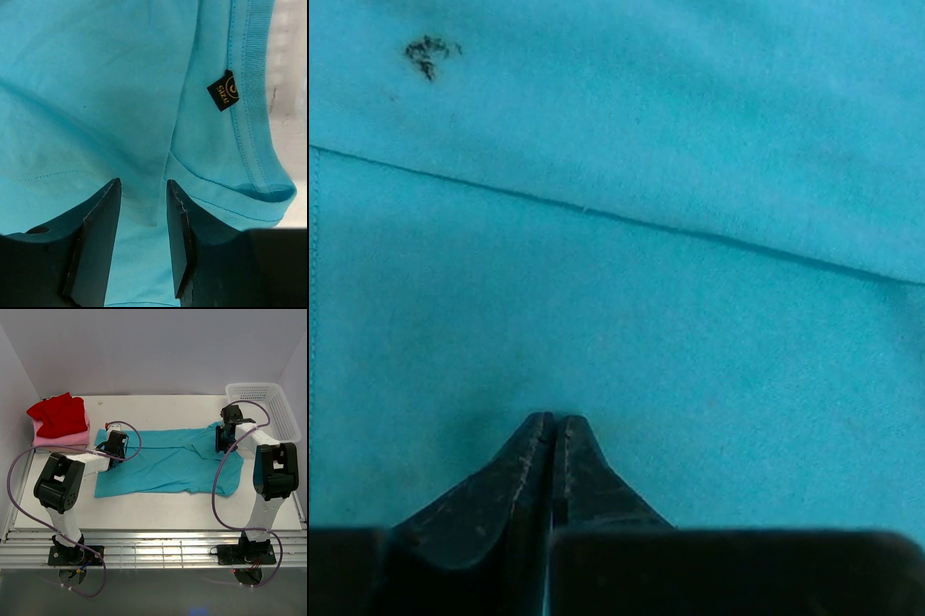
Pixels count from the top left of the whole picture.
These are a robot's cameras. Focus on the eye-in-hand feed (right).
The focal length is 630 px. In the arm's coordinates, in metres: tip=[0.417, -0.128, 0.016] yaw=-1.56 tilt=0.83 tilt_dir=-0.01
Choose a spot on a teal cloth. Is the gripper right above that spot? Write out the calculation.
Teal cloth: at (717, 291)
Going straight down, the gripper lands at: (554, 428)
Error right in the picture ≈ 0.038 m
Error up in the picture ≈ 0.033 m
Picture right, in the arm's axes = (cos(yaw), sin(yaw)) = (cos(-1.56), sin(-1.56)) = (0.011, -1.000)
Picture up, in the arm's axes = (-sin(yaw), cos(yaw)) = (1.000, 0.011)
Move = error right × picture right + error up × picture up = 0.038 × (0.011, -1.000) + 0.033 × (1.000, 0.011) = (0.033, -0.038) m
Goal = tip + move = (0.417, -0.128) + (0.033, -0.038) = (0.450, -0.166) m
Length of the move = √(0.033² + (-0.038)²) = 0.050 m
Lined up (within 0.02 m)? 0.050 ≥ 0.02, so no
